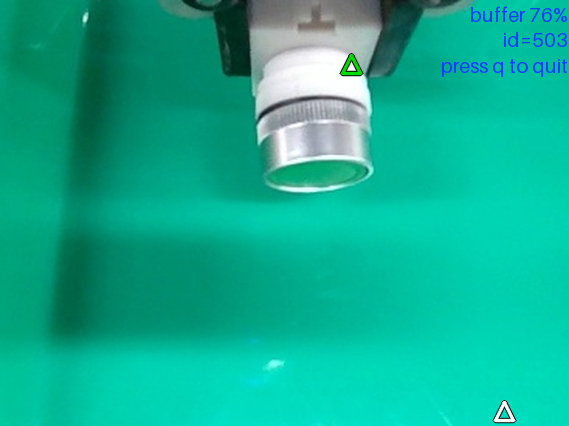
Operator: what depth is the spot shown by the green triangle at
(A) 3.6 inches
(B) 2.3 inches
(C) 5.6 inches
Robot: (C) 5.6 inches
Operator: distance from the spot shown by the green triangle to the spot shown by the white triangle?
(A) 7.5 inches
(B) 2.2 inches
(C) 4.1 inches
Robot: (C) 4.1 inches
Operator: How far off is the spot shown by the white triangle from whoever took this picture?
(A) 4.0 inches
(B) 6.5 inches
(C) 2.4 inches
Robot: (B) 6.5 inches
